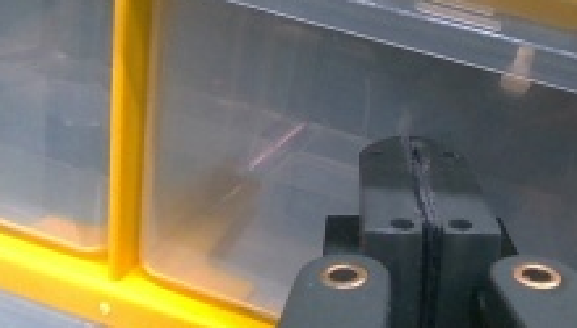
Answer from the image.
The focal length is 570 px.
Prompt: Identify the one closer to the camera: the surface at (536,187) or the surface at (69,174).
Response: Looks like the surface at (536,187).

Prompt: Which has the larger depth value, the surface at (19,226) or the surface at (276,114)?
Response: The more distant is the surface at (19,226).

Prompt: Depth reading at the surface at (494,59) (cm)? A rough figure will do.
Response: It's about 9 centimeters away.

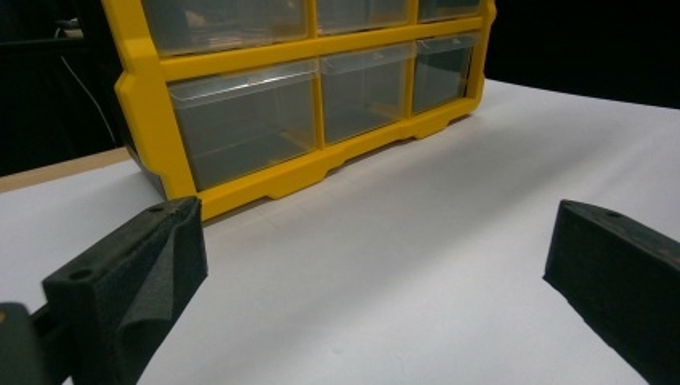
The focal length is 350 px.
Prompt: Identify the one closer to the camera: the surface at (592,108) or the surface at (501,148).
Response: Looks like the surface at (501,148).

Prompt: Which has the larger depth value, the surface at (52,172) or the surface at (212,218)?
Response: The more distant is the surface at (52,172).

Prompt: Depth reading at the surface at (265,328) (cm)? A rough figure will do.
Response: It's about 19 centimeters away.

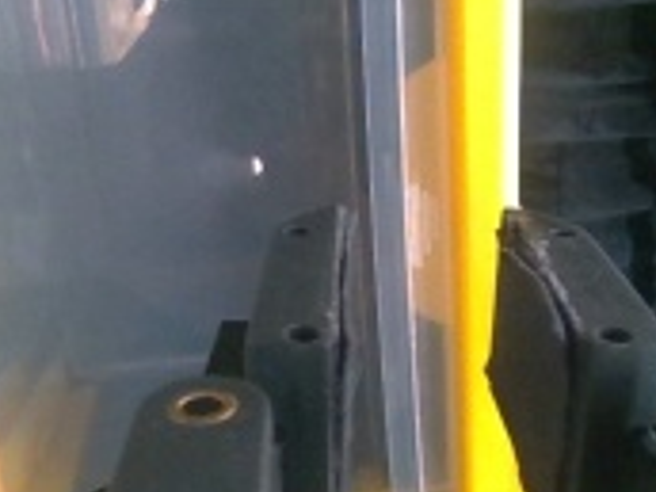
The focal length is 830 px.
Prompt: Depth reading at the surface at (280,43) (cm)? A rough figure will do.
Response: It's about 12 centimeters away.

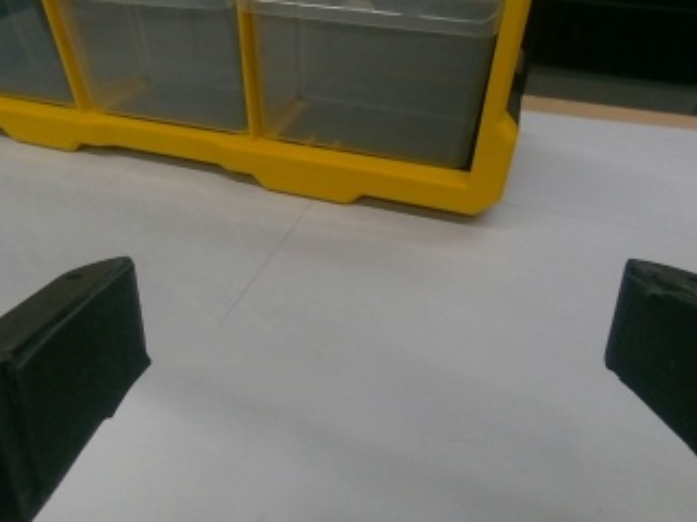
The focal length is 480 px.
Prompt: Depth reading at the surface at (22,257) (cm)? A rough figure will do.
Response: It's about 22 centimeters away.

